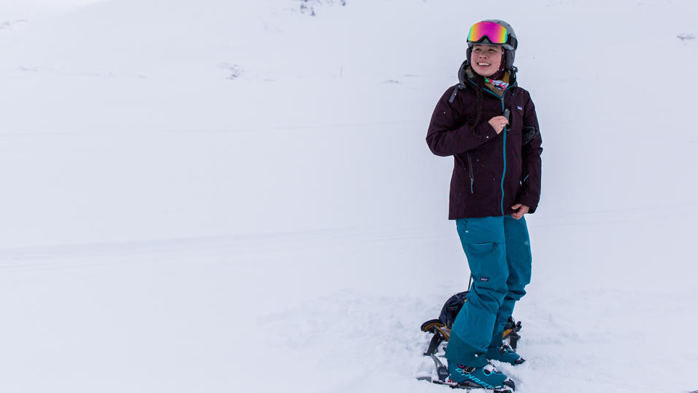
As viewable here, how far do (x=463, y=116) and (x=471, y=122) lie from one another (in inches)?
2.3

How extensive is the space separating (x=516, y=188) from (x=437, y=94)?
8.85 metres

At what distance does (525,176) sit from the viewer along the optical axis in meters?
2.84

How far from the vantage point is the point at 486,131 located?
2477 mm

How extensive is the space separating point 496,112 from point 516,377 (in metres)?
1.52

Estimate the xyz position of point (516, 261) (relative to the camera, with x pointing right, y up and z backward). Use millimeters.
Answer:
(998, -387, -2879)

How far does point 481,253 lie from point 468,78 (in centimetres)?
97

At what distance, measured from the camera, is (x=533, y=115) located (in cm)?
290

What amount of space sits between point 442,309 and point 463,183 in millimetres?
950

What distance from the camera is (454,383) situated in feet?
8.85

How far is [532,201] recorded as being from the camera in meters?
2.75

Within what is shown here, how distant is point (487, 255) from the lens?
266 centimetres

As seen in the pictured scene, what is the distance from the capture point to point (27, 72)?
11528mm

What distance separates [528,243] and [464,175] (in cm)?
62

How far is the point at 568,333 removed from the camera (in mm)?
3182

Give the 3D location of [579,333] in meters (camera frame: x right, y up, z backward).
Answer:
(1.53, -0.91, -3.18)

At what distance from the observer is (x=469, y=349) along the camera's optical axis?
2.72 meters

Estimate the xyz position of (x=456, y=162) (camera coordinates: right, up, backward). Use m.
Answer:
(0.61, 0.19, -2.72)
